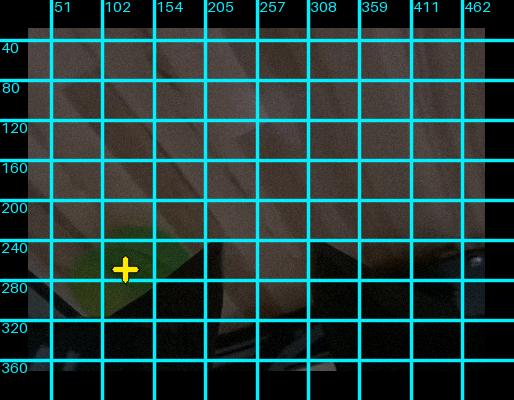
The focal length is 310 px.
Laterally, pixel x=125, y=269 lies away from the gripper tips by 137 millimetres to the left.
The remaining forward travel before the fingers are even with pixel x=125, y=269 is 195 millimetres.
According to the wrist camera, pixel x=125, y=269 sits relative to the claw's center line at 135 millimetres down.
